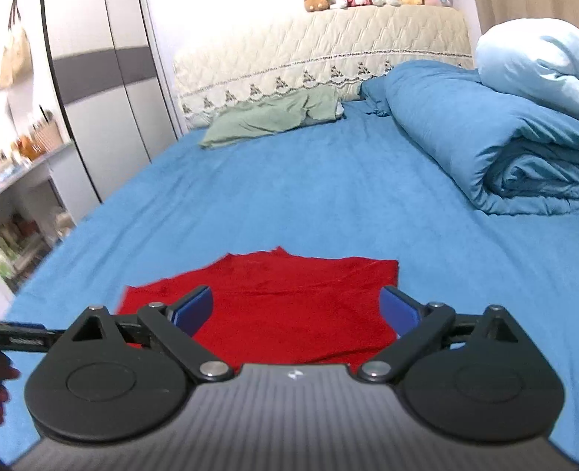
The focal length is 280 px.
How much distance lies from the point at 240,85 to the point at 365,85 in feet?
2.438

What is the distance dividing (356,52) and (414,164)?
1073 mm

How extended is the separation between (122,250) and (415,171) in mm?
721

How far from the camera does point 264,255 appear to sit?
45.4 centimetres

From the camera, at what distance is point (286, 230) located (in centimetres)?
49.9

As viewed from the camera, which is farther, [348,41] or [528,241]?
[348,41]

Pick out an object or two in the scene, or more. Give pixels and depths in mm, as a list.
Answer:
- rolled blue duvet (476, 142): 369 mm

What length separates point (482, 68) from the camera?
479 mm

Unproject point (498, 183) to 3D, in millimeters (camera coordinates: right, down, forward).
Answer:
(358, -86, 370)

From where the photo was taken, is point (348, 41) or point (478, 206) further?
point (348, 41)

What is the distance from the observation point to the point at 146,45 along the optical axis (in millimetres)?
1426

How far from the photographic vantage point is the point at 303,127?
112.9 centimetres

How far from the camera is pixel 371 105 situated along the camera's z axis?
118.6cm

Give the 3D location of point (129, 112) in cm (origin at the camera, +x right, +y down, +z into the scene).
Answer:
(-96.5, -72.8, 134.4)

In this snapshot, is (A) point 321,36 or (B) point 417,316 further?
(A) point 321,36

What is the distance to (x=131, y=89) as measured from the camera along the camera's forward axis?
1339 millimetres

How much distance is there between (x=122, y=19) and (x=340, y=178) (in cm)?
181.1

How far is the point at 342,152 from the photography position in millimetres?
774
